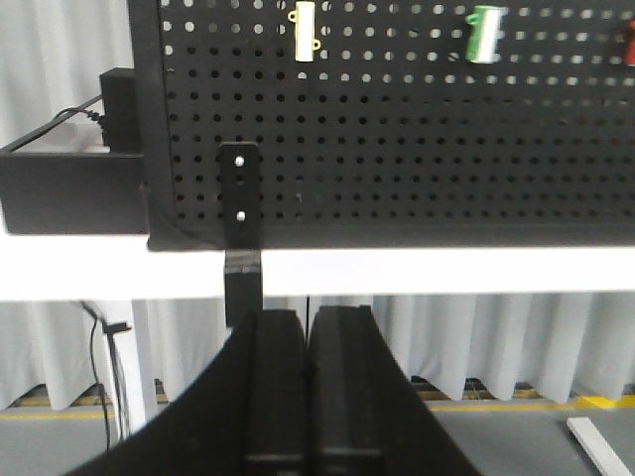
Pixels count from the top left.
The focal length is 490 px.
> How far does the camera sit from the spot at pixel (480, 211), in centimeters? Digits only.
41.8
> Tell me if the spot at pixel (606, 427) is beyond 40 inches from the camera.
yes
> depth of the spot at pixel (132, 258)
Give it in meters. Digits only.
0.406
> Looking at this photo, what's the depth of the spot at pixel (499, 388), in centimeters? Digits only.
141.1
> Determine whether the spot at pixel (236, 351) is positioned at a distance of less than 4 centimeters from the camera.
no
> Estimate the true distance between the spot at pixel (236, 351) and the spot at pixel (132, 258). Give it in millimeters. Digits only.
337
